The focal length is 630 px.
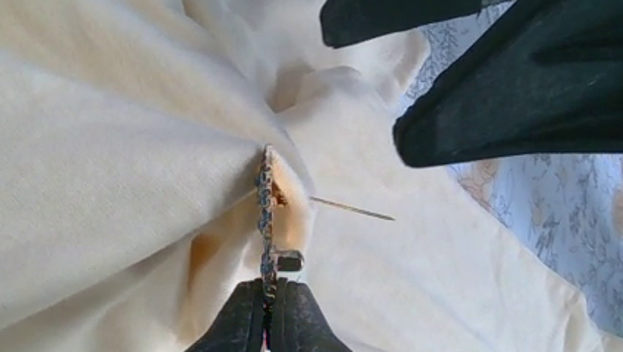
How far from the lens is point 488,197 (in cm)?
33.4

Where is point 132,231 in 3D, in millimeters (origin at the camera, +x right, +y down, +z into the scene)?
(-49, 15, 170)

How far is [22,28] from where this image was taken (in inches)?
6.58

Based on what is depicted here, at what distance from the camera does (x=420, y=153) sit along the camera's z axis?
140mm

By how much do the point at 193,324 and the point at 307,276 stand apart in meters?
0.050

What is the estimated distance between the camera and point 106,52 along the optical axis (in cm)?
17.8

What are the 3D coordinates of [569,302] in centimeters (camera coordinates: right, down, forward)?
(15.8, 7.8, 39.0)

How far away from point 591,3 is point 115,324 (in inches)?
5.79

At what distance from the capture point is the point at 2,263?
0.156m

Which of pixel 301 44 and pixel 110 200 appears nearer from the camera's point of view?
pixel 110 200

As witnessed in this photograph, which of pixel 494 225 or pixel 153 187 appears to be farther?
pixel 494 225

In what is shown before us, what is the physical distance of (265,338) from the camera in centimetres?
10.4

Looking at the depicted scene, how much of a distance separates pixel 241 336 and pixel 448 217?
0.213 m

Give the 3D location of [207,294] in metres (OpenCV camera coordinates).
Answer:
(-0.032, 0.037, 0.192)

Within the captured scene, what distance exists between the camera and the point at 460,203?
30.9 cm

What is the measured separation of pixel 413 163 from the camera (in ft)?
0.466

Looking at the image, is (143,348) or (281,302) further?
(143,348)

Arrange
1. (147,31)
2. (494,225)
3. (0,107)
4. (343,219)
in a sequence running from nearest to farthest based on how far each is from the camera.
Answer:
(0,107)
(147,31)
(343,219)
(494,225)

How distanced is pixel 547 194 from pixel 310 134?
211 millimetres

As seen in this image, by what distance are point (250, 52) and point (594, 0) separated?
120 millimetres

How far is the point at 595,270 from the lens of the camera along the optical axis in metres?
0.436

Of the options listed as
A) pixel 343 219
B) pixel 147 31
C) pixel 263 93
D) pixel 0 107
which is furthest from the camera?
pixel 343 219

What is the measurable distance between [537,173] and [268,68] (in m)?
0.216
